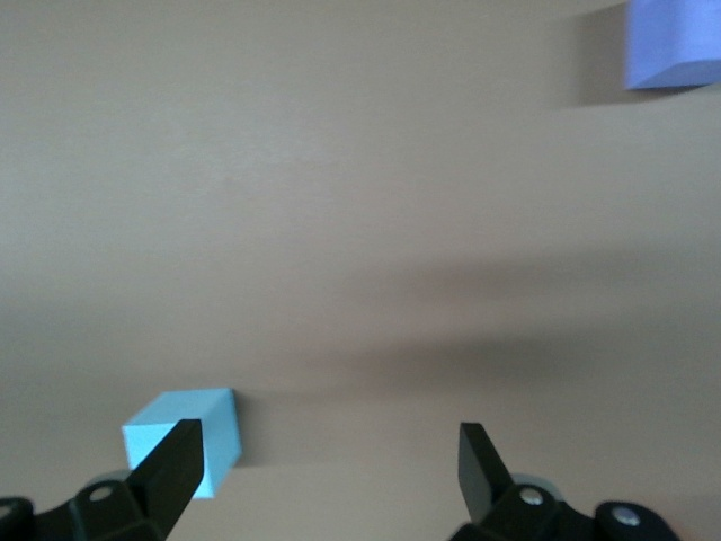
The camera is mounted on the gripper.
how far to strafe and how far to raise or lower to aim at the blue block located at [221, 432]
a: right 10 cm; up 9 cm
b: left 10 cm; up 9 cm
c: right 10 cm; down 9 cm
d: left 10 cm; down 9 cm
d
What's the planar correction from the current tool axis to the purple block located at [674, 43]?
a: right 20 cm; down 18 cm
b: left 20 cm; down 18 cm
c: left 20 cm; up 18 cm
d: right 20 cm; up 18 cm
d
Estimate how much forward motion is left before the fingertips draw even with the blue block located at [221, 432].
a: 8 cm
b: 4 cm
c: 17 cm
c
